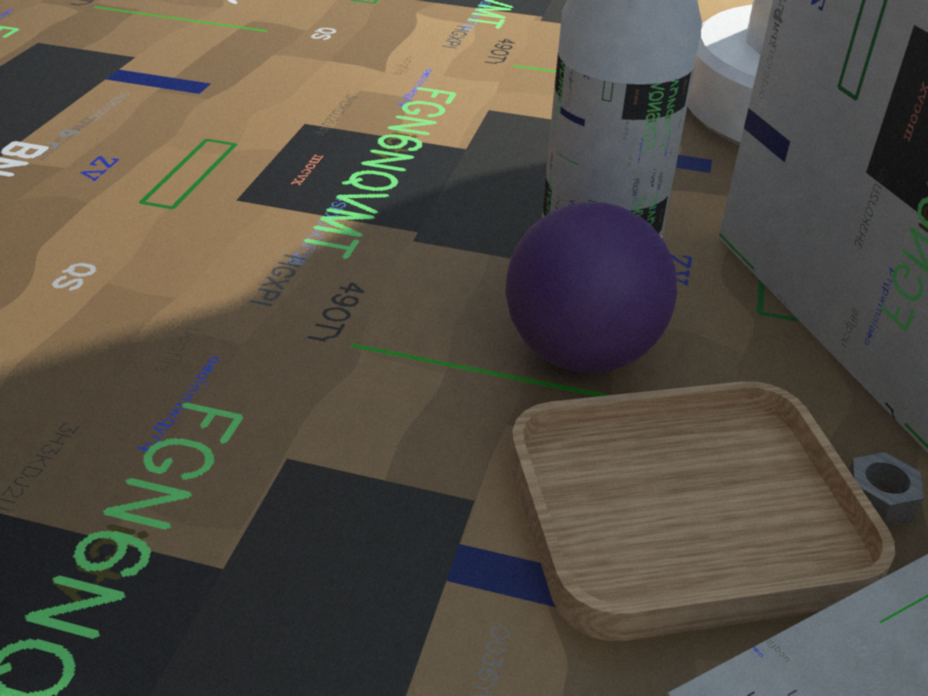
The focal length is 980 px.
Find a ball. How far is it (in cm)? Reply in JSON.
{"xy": [591, 287], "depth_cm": 30.1}
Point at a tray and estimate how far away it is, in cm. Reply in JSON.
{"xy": [691, 510], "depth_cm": 28.8}
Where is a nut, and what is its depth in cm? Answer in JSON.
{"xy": [892, 482], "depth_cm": 29.8}
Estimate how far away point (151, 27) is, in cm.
56.6
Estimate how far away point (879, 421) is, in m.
0.325
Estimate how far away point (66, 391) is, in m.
0.323
